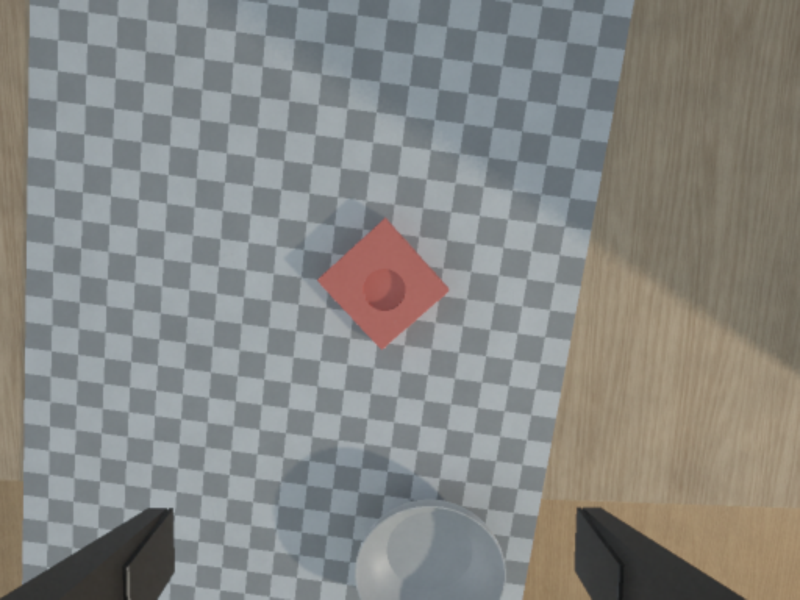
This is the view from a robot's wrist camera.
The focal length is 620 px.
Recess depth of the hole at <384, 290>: 0.6 centimeters
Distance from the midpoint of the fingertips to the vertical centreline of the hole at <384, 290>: 1.6 centimeters
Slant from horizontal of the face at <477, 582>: 39°
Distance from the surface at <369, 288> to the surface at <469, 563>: 23.2 centimeters
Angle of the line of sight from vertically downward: 11°
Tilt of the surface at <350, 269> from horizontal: 0°
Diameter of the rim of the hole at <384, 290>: 3.0 centimeters
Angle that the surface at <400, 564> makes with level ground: 1°
